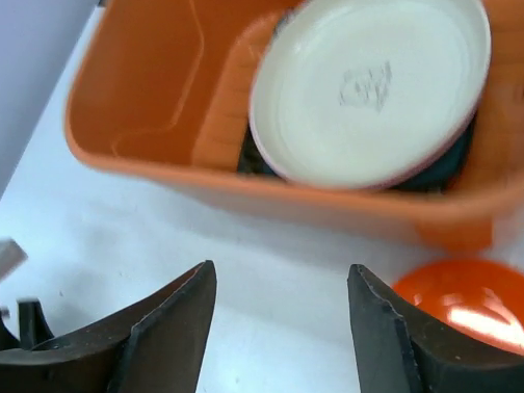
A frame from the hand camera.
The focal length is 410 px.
Compared with the jaws, is the red plate at (486, 306) on the left or the right?
Answer:
Right
Is the dark plate at (444, 165) on the left or right of the gripper as seen in the photo?
Answer:
Right
